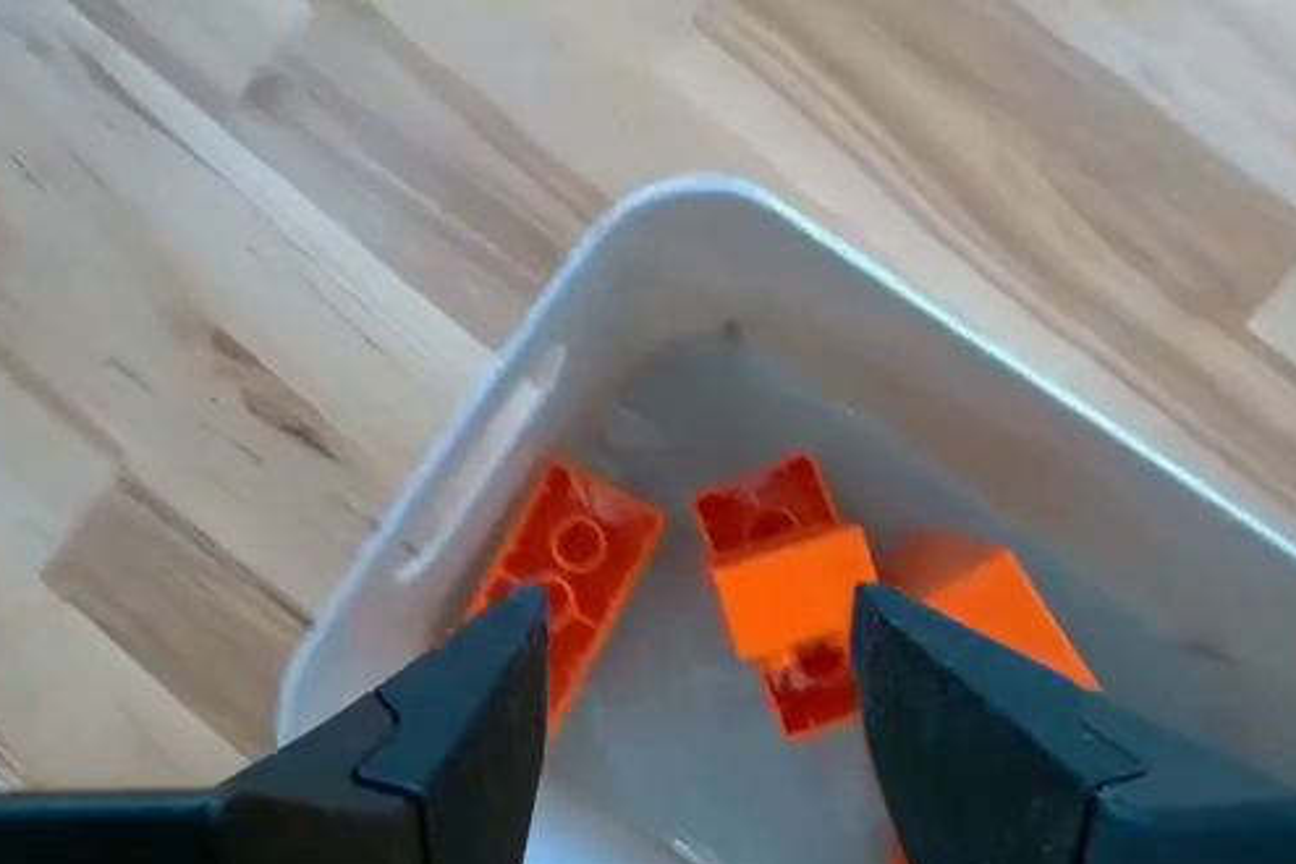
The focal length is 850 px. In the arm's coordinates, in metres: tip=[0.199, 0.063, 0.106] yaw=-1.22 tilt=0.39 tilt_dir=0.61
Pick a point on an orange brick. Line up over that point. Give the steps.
Orange brick: pixel (784, 585)
Going straight down, the gripper lands at: (713, 572)
Gap right in the image ≈ 0.014 m
Gap up in the image ≈ -0.002 m
Image right, in the arm's axes = (cos(yaw), sin(yaw)) = (cos(-1.22), sin(-1.22)) = (0.344, -0.939)
Image up, in the arm's axes = (-sin(yaw), cos(yaw)) = (0.939, 0.344)
Move = gap right · image right + gap up · image up = 0.014 · (0.344, -0.939) + (-0.002) · (0.939, 0.344) = (0.003, -0.014) m
Target = tip + move = (0.199, 0.063) + (0.003, -0.014) = (0.202, 0.049) m
Distance to move = √(0.003² + (-0.014)²) = 0.014 m
Lined up before moving (within 0.02 m)? 0.014 < 0.02, so yes
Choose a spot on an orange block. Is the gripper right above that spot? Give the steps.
Orange block: pixel (579, 540)
Going straight down, the gripper lands at: (713, 572)
Gap right in the image ≈ -0.032 m
Gap up in the image ≈ 0.004 m
Image right, in the arm's axes = (cos(yaw), sin(yaw)) = (cos(-1.22), sin(-1.22)) = (0.344, -0.939)
Image up, in the arm's axes = (-sin(yaw), cos(yaw)) = (0.939, 0.344)
Move = gap right · image right + gap up · image up = -0.032 · (0.344, -0.939) + 0.004 · (0.939, 0.344) = (-0.007, 0.031) m
Target = tip + move = (0.199, 0.063) + (-0.007, 0.031) = (0.192, 0.094) m
Distance to move = √((-0.007)² + 0.031²) = 0.032 m
Lined up (within 0.02 m)? 0.032 ≥ 0.02, so no
